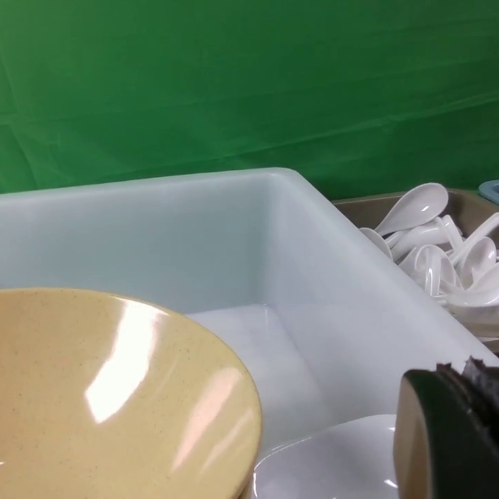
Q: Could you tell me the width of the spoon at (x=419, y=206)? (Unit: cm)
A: I'd say 3.7 cm.
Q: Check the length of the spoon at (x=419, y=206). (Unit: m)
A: I'd put the spoon at (x=419, y=206) at 0.084 m.
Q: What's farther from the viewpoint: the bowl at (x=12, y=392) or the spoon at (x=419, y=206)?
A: The spoon lies farther out.
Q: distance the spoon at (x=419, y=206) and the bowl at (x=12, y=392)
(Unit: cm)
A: My estimate is 49.6 cm.
